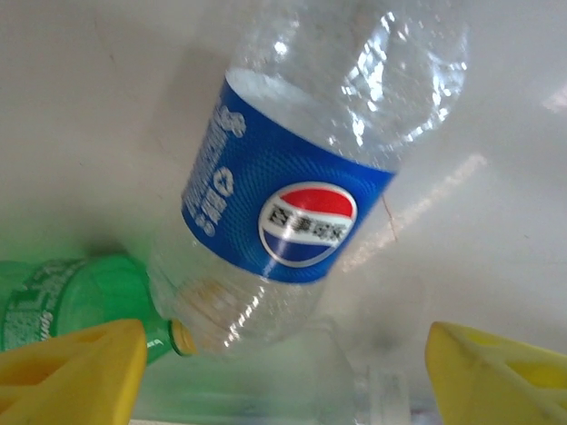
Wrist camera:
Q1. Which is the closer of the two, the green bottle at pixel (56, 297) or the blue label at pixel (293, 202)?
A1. Pretty sure it's the blue label.

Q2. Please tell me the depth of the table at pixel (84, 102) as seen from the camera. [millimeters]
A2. Close to 148 millimeters.

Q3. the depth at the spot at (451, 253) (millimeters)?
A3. About 155 millimeters from the camera.

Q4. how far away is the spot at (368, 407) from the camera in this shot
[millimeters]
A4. Approximately 179 millimeters.

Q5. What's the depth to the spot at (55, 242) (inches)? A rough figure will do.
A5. I'd say 8 inches.

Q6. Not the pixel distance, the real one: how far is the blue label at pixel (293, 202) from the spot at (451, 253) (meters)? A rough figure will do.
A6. I get 0.10 meters.

